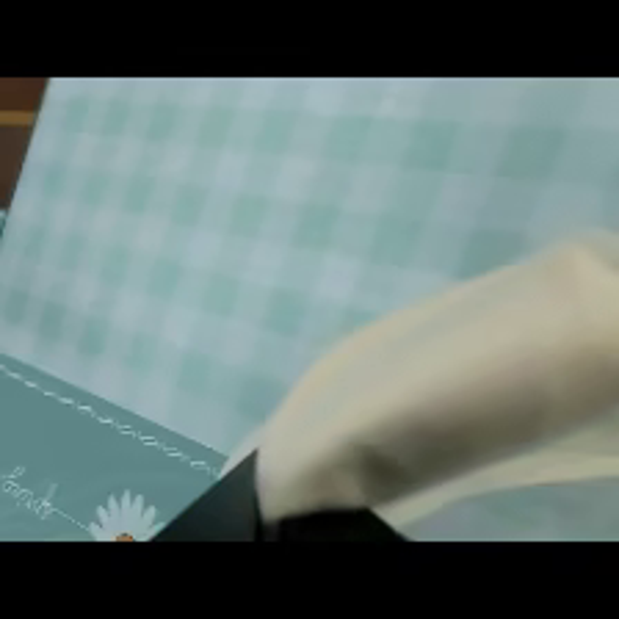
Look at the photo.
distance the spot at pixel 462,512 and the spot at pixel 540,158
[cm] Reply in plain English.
The Euclidean distance from the spot at pixel 462,512 to the spot at pixel 540,158 measures 25.2 centimetres.

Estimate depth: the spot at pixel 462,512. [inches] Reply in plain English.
The depth of the spot at pixel 462,512 is 17.5 inches.

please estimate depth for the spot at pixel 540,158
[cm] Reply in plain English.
The distance between the lens and the spot at pixel 540,158 is 43.9 centimetres.

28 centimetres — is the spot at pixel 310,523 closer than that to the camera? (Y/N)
Y

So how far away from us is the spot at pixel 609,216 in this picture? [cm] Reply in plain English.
The spot at pixel 609,216 has a depth from the camera of 41.1 centimetres.

